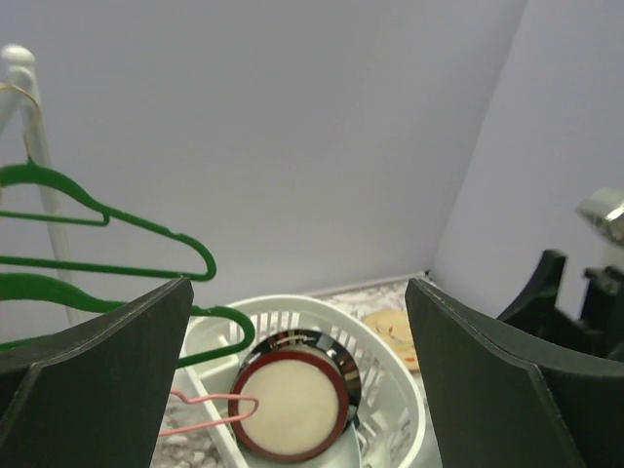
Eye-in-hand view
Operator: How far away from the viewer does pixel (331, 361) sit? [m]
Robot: Pixel (331, 361) sits 0.717 metres from the camera.
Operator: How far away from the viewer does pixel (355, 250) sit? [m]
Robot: Pixel (355, 250) sits 1.064 metres from the camera.
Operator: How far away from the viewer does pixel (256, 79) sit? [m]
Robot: Pixel (256, 79) sits 0.719 metres from the camera.
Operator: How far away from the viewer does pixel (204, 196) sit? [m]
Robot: Pixel (204, 196) sits 0.794 metres from the camera.
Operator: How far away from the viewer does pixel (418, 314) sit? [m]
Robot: Pixel (418, 314) sits 0.135 metres from the camera.
